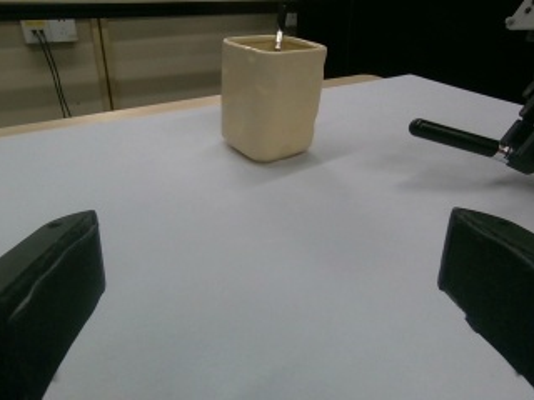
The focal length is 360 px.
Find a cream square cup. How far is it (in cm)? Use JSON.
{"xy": [271, 95], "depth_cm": 32.3}
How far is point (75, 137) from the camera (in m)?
0.41
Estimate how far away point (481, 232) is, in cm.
7.9
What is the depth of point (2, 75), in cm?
123.2
